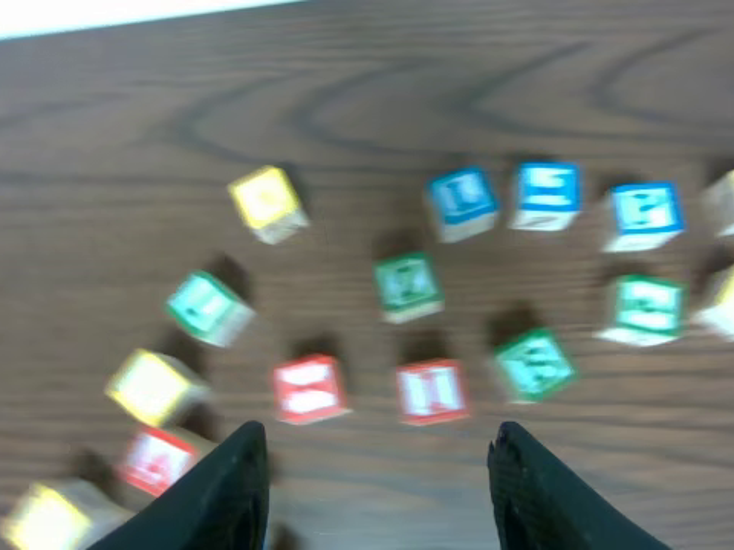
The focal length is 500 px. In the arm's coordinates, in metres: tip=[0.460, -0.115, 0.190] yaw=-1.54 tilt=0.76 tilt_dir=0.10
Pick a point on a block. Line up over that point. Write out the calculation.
Block: pixel (265, 196)
Spot straight below the gripper: (392, 436)
Error right in the image ≈ -0.074 m
Error up in the image ≈ 0.134 m
Image right, in the arm's axes = (cos(yaw), sin(yaw)) = (cos(-1.54), sin(-1.54)) = (0.031, -1.000)
Image up, in the arm's axes = (-sin(yaw), cos(yaw)) = (1.000, 0.031)
Move = error right * image right + error up * image up = -0.074 * (0.031, -1.000) + 0.134 * (1.000, 0.031) = (0.132, 0.078) m
Target = tip + move = (0.460, -0.115) + (0.132, 0.078) = (0.592, -0.037) m
Distance to move = sqrt(0.132^2 + 0.078^2) = 0.153 m
Lined up before the move (within 0.02 m)? 0.153 >= 0.02, so no
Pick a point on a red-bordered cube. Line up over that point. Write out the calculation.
Red-bordered cube: pixel (308, 387)
Spot straight below the gripper: (392, 436)
Error right in the image ≈ -0.043 m
Error up in the image ≈ 0.024 m
Image right, in the arm's axes = (cos(yaw), sin(yaw)) = (cos(-1.54), sin(-1.54)) = (0.031, -1.000)
Image up, in the arm's axes = (-sin(yaw), cos(yaw)) = (1.000, 0.031)
Move = error right * image right + error up * image up = -0.043 * (0.031, -1.000) + 0.024 * (1.000, 0.031) = (0.023, 0.044) m
Target = tip + move = (0.460, -0.115) + (0.023, 0.044) = (0.483, -0.071) m
Distance to move = sqrt(0.023^2 + 0.044^2) = 0.050 m
Lined up before the move (within 0.02 m)? 0.050 >= 0.02, so no
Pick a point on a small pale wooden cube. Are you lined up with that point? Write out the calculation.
Small pale wooden cube: pixel (155, 387)
Spot straight below the gripper: (392, 436)
Error right in the image ≈ -0.127 m
Error up in the image ≈ 0.024 m
Image right, in the arm's axes = (cos(yaw), sin(yaw)) = (cos(-1.54), sin(-1.54)) = (0.031, -1.000)
Image up, in the arm's axes = (-sin(yaw), cos(yaw)) = (1.000, 0.031)
Move = error right * image right + error up * image up = -0.127 * (0.031, -1.000) + 0.024 * (1.000, 0.031) = (0.020, 0.128) m
Target = tip + move = (0.460, -0.115) + (0.020, 0.128) = (0.480, 0.013) m
Distance to move = sqrt(0.020^2 + 0.128^2) = 0.130 m
Lined up (within 0.02 m)? 0.130 >= 0.02, so no
